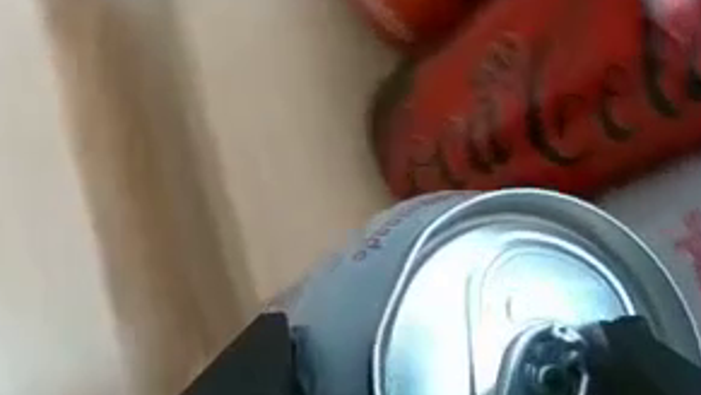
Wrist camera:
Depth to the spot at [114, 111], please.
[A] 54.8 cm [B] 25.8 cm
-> B
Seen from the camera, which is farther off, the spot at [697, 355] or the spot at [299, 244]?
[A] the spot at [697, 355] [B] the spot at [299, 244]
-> B
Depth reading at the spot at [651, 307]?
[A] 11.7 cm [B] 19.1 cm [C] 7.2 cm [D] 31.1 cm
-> A
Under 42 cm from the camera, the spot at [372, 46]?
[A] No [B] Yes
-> B
